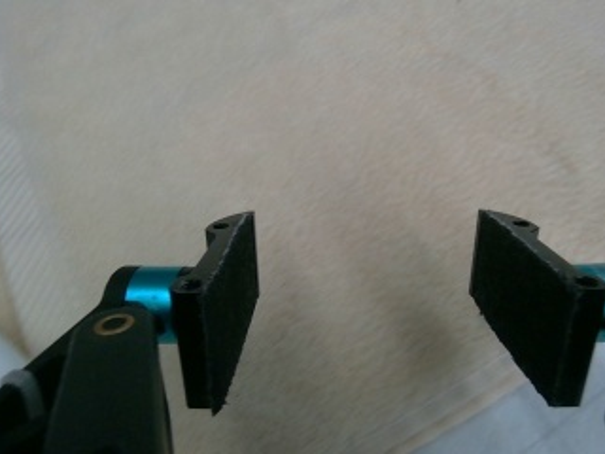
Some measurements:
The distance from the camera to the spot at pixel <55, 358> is 6.8 cm.
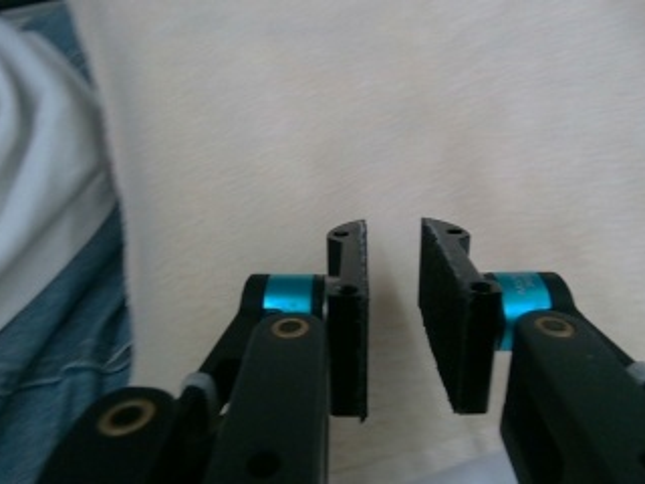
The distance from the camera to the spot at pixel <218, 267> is 15.0 cm.
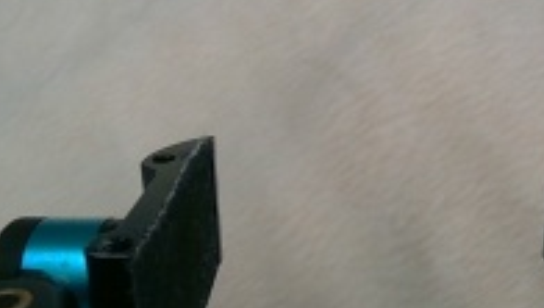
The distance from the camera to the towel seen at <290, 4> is 20.9 cm.
